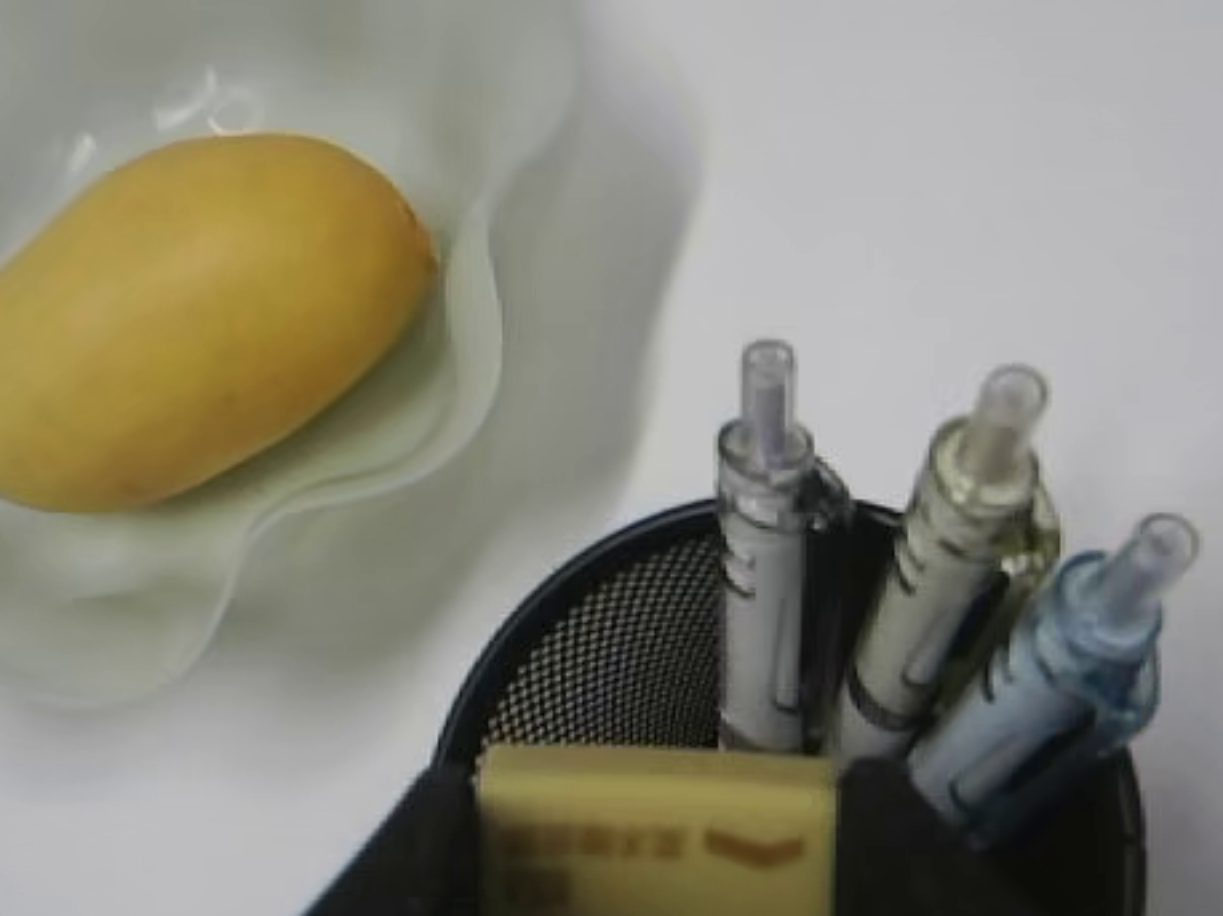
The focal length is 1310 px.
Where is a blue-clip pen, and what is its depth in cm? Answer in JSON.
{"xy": [1072, 687], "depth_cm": 12.7}
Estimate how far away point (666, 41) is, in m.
0.303
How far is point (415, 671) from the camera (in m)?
0.275
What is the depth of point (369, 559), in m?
0.286
